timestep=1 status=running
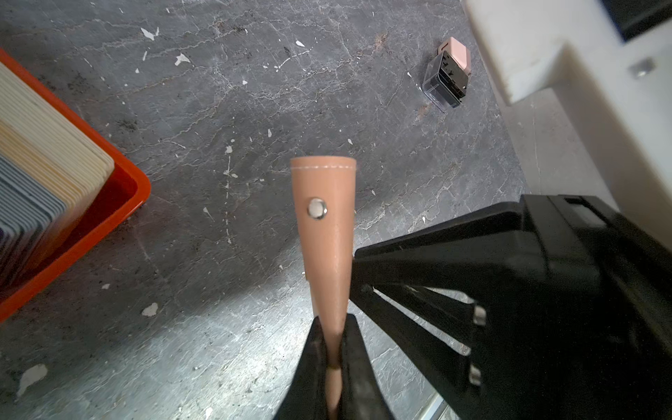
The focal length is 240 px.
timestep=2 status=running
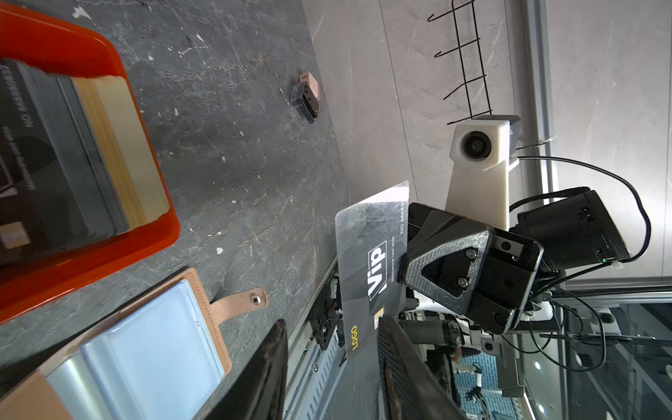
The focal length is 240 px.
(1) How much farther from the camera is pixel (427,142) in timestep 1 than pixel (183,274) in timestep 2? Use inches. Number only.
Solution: 4.3
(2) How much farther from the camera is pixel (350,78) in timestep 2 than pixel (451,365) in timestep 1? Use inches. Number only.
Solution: 22.0
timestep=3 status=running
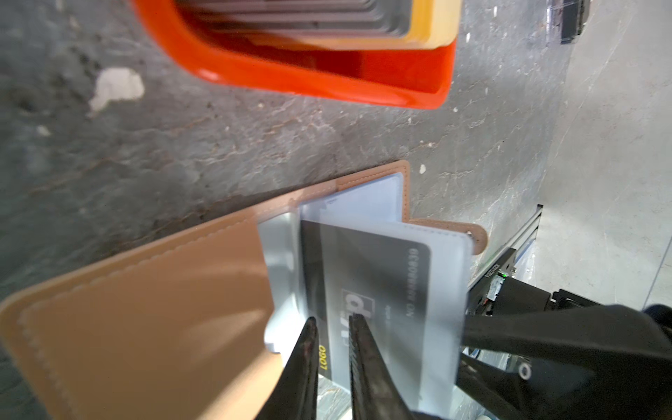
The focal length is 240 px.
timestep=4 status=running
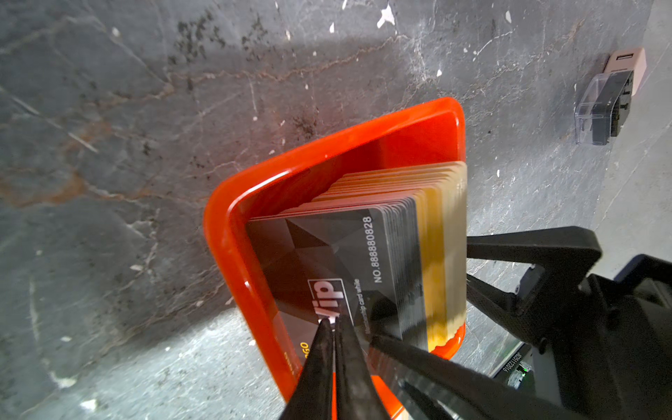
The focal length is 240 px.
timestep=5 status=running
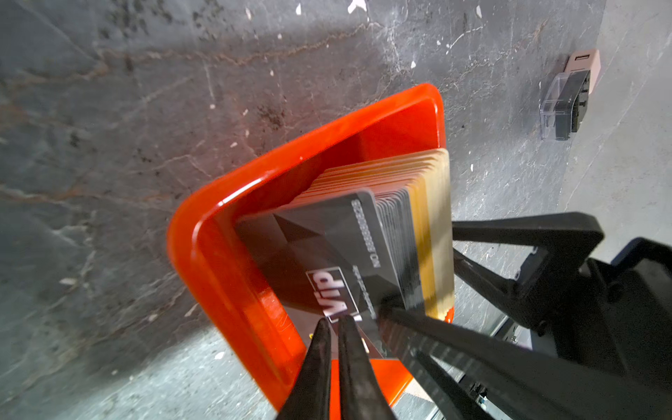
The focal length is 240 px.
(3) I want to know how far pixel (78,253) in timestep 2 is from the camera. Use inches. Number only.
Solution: 5.5
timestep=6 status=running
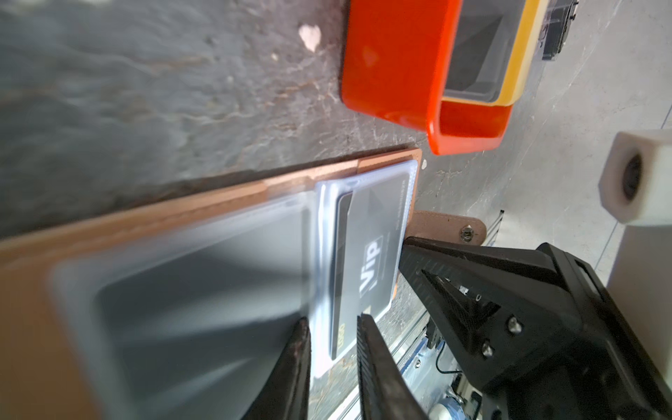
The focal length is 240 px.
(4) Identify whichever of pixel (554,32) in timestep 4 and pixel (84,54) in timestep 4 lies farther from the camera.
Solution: pixel (554,32) in timestep 4
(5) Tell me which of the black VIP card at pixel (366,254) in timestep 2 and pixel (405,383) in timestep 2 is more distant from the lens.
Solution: black VIP card at pixel (366,254) in timestep 2
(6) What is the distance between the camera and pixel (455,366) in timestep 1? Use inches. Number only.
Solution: 3.5
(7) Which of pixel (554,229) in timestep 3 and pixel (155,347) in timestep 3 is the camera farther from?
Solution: pixel (554,229) in timestep 3
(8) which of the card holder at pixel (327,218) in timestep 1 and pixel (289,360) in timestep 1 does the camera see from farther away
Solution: pixel (289,360) in timestep 1
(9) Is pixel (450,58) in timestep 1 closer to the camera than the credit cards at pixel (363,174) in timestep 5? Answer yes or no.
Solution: No
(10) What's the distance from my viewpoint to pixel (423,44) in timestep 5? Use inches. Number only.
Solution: 5.3
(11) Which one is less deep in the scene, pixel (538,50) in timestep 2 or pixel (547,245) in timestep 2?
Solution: pixel (547,245) in timestep 2
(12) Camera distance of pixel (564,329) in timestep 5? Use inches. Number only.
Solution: 4.7
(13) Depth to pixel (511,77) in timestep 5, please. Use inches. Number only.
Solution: 8.4
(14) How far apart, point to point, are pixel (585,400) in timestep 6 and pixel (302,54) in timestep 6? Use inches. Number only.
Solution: 6.4
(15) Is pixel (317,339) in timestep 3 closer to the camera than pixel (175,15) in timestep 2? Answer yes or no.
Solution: Yes
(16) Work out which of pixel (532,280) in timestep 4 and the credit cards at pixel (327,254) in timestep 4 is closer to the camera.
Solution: credit cards at pixel (327,254) in timestep 4
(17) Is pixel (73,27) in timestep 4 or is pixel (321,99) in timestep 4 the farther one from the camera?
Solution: pixel (321,99) in timestep 4
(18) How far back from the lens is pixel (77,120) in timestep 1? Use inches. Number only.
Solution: 4.5
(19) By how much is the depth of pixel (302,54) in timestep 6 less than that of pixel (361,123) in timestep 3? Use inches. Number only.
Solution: 1.9
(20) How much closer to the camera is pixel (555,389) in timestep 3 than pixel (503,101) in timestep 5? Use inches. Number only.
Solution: 4.9
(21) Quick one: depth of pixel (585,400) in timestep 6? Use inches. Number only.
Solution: 3.7
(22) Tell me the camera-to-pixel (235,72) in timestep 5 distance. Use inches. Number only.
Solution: 3.2
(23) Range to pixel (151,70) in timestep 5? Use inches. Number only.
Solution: 2.7
